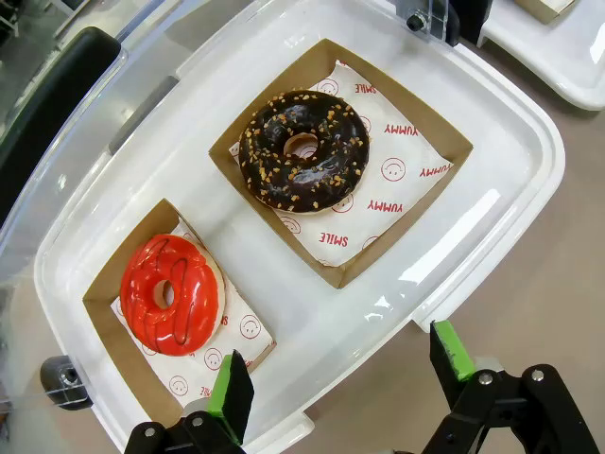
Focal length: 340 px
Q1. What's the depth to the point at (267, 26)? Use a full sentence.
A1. The depth of the point at (267, 26) is 27.1 cm.

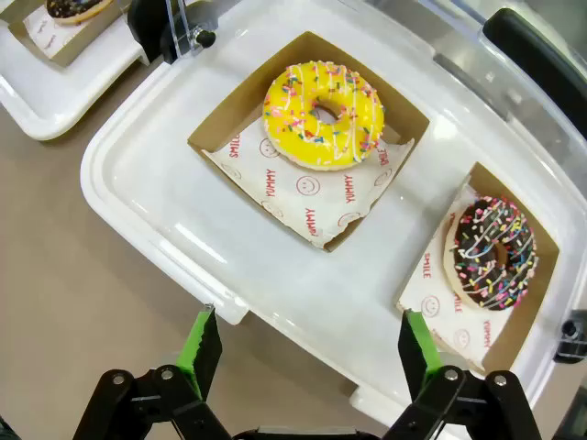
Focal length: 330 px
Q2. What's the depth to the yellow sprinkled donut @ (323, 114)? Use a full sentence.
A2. The depth of the yellow sprinkled donut @ (323, 114) is 25.6 cm.

